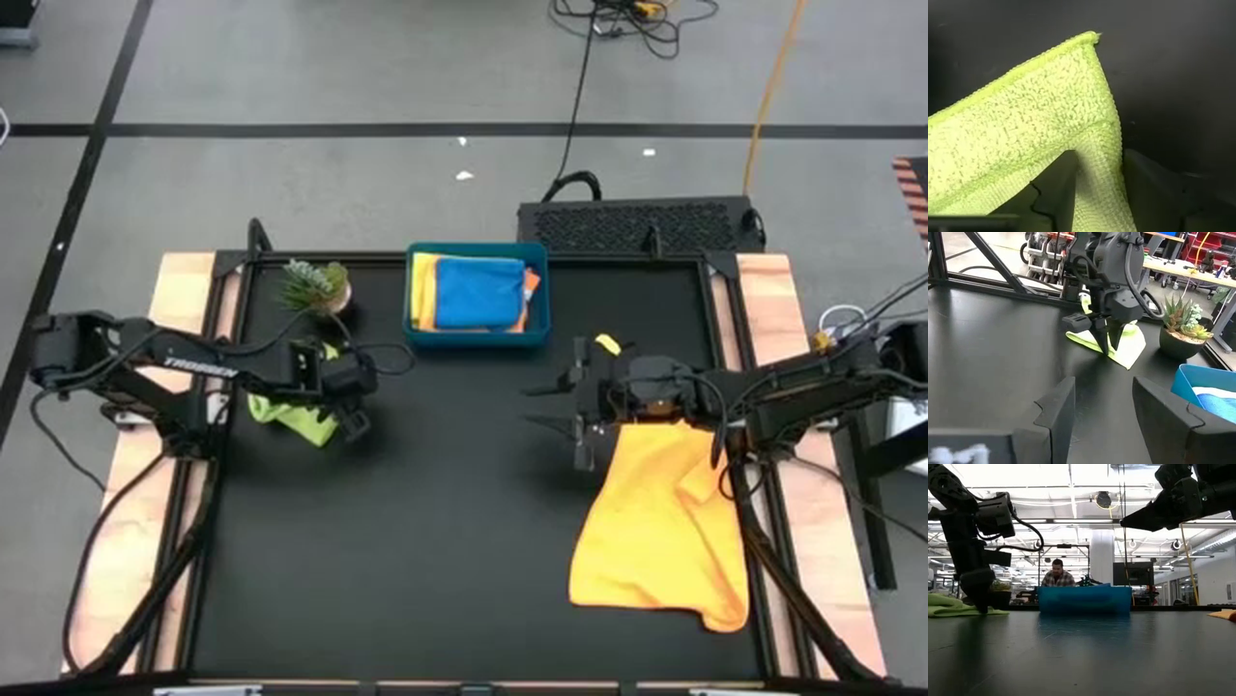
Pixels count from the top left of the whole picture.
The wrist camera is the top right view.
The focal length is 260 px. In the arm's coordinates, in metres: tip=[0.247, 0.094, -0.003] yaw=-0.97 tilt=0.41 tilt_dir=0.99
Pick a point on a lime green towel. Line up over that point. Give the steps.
Lime green towel: pixel (1095, 143)
Where the gripper would land: (1100, 163)
Offset right in the picture ≈ -0.003 m
Offset up in the picture ≈ 0.008 m
Picture right, in the arm's axes = (cos(yaw), sin(yaw)) = (cos(-0.97), sin(-0.97)) = (0.565, -0.825)
Picture up, in the arm's axes = (-sin(yaw), cos(yaw)) = (0.825, 0.565)
Move = offset right × picture right + offset up × picture up = -0.003 × (0.565, -0.825) + 0.008 × (0.825, 0.565) = (0.005, 0.007) m
Goal = tip + move = (0.247, 0.094) + (0.005, 0.007) = (0.252, 0.101) m
Distance to move = √(0.005² + 0.007²) = 0.009 m
Lined up to begin with (within 0.02 m)? 0.009 < 0.02, so yes
